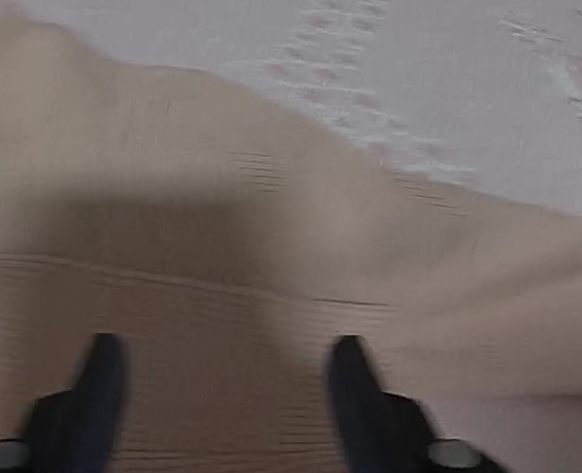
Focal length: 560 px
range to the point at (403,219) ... 10.9 in
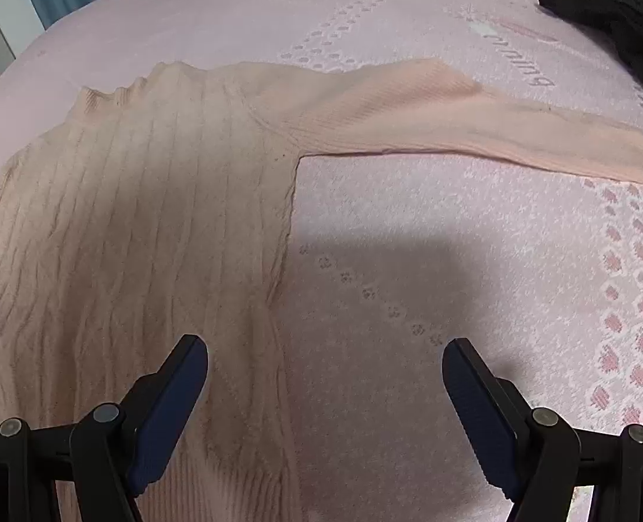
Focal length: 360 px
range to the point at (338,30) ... 15.1 in
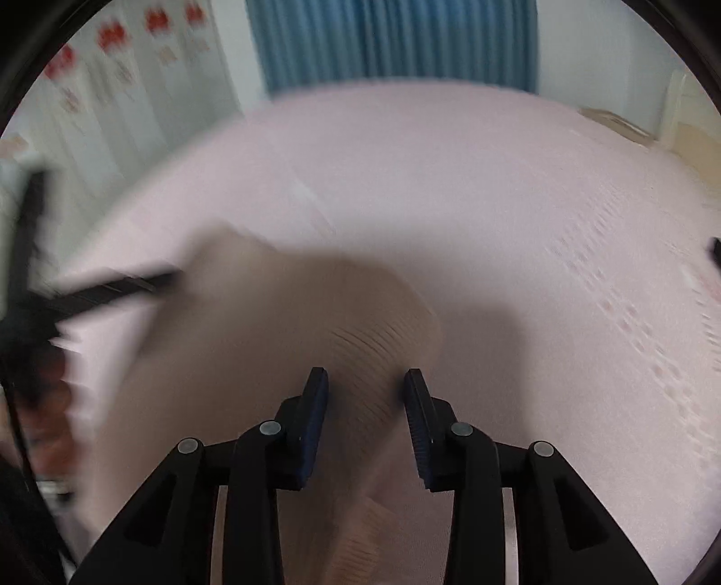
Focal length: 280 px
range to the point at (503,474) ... 2.4 in
